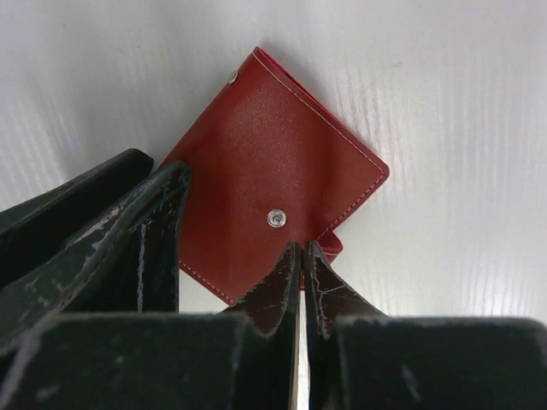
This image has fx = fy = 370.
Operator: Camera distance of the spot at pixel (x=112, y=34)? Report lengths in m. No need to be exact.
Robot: 0.16 metres
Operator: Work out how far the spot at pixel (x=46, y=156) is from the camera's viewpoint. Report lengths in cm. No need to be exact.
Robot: 19 centimetres
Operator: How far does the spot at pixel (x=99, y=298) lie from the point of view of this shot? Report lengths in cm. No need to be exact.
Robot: 12 centimetres
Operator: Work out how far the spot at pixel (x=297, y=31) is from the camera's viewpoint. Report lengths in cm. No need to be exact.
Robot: 16 centimetres
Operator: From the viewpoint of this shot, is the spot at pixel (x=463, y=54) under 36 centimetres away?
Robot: yes
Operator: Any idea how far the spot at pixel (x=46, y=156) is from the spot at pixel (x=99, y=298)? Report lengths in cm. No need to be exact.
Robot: 10 centimetres
